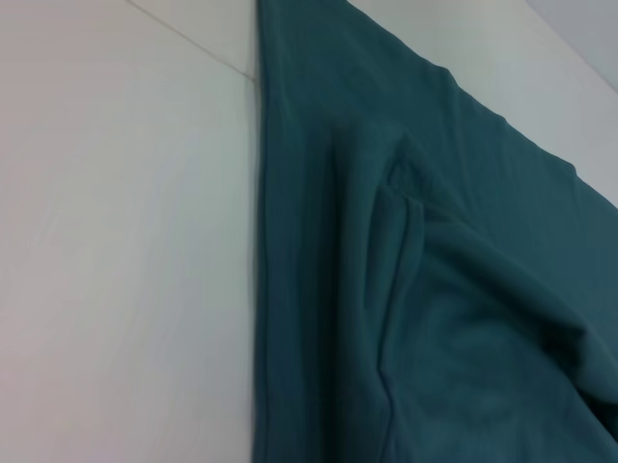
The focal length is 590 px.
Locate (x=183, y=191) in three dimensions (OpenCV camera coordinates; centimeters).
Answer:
(-4.7, -1.7, 23.1)

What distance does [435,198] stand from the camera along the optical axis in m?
0.344

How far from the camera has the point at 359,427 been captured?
212 mm

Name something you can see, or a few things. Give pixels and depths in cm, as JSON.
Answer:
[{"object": "shirt", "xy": [434, 290], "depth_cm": 30.0}]

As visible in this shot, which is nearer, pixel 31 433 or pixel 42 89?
pixel 31 433

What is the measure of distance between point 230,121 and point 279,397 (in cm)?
13.1

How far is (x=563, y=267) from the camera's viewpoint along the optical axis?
44.2 cm

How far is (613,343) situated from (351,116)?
26.1cm

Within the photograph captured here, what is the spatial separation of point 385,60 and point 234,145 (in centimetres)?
19.8

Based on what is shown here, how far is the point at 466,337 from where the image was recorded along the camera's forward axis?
0.305 meters

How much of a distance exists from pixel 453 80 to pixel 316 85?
0.195 metres

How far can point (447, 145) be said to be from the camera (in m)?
0.420

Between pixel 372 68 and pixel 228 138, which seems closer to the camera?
pixel 228 138

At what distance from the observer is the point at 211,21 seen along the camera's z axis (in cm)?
30.4

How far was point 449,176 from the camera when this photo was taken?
396 mm

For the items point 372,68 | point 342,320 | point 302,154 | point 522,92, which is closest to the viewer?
point 342,320

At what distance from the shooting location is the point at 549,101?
26.43 inches

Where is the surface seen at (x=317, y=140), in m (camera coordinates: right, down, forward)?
(0.007, -0.050, 0.306)
